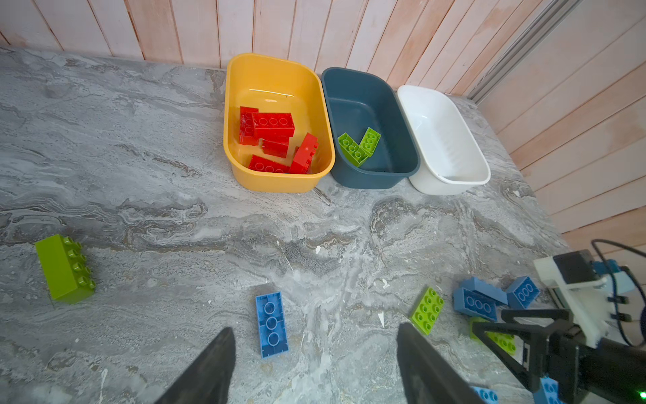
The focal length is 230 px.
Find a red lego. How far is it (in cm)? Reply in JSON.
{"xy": [303, 156], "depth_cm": 34.5}
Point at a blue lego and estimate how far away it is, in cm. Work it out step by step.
Location: (272, 330)
Edges: (258, 326), (284, 323)
Span in pixels = sqrt((284 - 258)**2 + (326 - 323)**2) = 26 px
Physical span ~ 3.1 cm
Distance = focal length * physical span / span in pixels = 230 * 3.1 / 26 = 27.4 cm
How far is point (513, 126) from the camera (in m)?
0.665
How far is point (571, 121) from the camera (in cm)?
55.7
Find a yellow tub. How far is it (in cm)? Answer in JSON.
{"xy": [272, 85], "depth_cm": 44.5}
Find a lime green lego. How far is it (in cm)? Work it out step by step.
Location: (70, 283)
Edges: (54, 235), (77, 301)
Span in pixels = sqrt((77 - 54)**2 + (301 - 235)**2) = 70 px
Physical span ~ 7.0 cm
Distance = focal length * physical span / span in pixels = 230 * 7.0 / 70 = 23.0 cm
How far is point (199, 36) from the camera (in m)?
0.429
